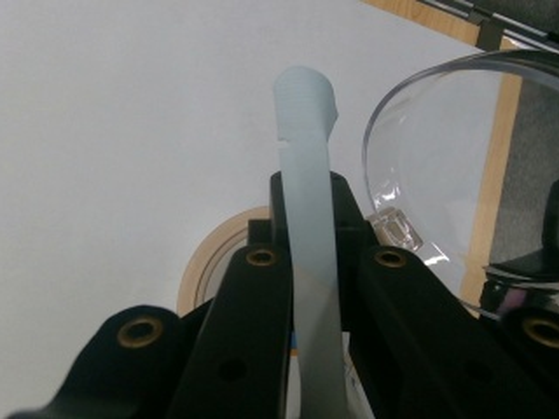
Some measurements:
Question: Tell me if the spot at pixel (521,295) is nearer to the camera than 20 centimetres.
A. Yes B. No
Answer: A

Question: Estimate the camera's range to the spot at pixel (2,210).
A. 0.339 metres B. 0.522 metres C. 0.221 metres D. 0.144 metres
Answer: C

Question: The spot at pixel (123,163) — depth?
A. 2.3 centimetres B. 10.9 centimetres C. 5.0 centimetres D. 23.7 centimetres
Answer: D

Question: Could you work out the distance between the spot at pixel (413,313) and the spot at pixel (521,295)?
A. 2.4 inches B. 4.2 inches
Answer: A

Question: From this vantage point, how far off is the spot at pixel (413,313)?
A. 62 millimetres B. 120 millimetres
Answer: A

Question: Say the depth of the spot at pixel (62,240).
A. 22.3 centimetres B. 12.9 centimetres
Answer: A

